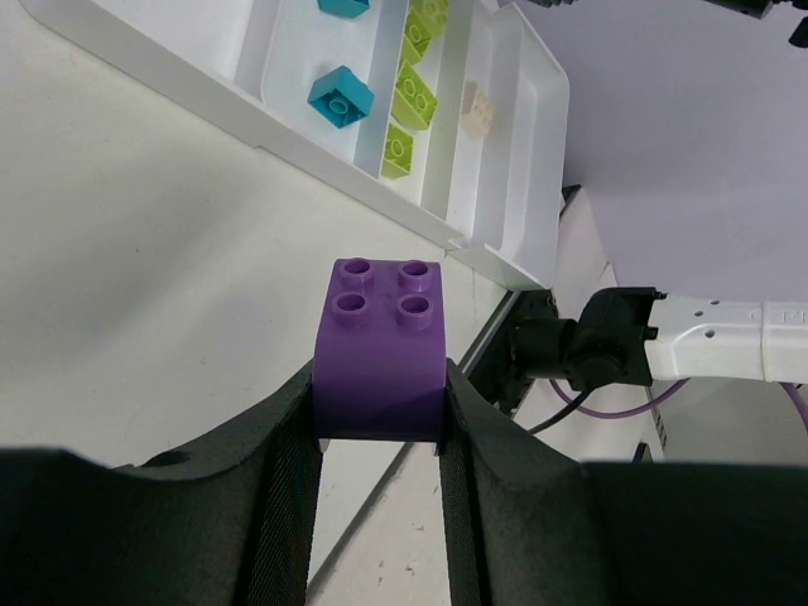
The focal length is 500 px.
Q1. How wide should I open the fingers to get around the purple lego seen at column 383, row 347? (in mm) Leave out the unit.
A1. 32

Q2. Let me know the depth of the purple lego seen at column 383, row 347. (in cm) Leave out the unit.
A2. 12.1

